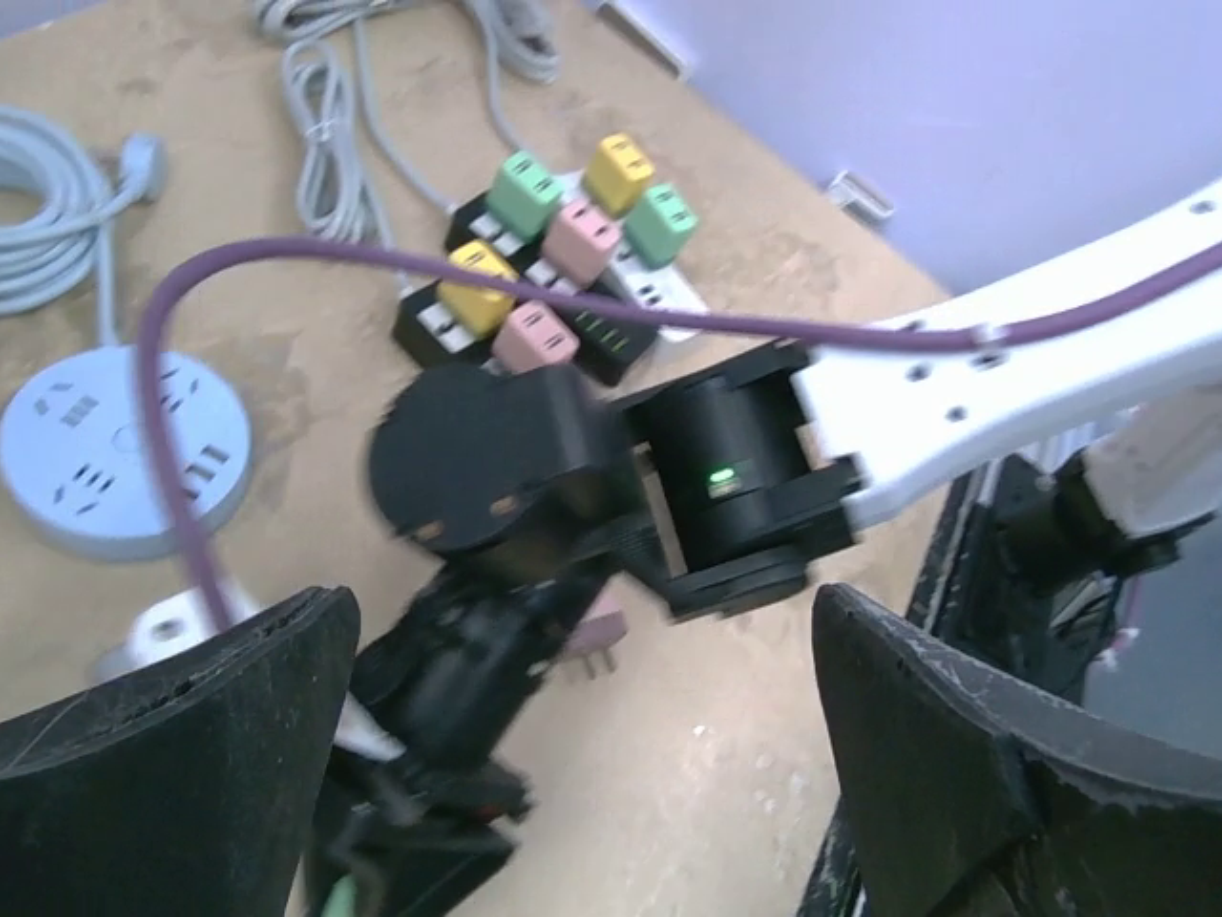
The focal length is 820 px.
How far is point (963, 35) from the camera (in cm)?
68.3
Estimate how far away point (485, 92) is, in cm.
66.7
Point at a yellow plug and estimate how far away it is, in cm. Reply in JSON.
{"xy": [619, 172], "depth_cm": 57.3}
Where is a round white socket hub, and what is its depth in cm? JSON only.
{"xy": [73, 469], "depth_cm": 38.4}
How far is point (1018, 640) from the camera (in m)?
0.59
